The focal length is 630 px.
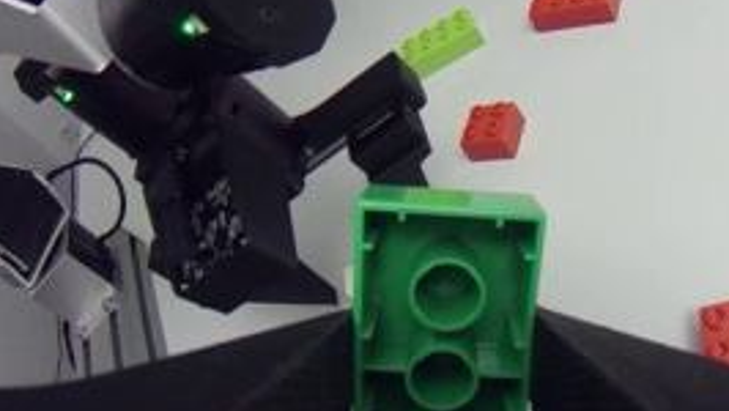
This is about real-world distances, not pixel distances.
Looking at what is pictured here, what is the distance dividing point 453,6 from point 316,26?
374 millimetres

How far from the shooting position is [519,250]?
0.345 ft

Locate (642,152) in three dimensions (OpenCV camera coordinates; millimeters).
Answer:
(154, -29, 321)

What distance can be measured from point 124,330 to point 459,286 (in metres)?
0.423

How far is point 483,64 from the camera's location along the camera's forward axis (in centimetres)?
45.2

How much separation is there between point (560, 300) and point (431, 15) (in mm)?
326

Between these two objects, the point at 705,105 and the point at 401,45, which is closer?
the point at 705,105

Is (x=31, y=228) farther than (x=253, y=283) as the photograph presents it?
Yes

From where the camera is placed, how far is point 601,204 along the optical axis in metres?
0.320

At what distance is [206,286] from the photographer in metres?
0.221

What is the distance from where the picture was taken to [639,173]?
0.315 metres

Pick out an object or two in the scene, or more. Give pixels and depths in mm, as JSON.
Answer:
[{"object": "green brick", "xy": [448, 360], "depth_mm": 109}]

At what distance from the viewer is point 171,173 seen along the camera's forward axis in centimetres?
23.5

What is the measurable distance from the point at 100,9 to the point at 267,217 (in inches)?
3.67

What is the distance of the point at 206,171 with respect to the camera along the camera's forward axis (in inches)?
8.84

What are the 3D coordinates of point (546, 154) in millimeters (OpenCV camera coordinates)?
(109, -30, 364)

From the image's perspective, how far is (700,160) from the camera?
0.967ft

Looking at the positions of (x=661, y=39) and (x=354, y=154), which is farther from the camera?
(x=661, y=39)
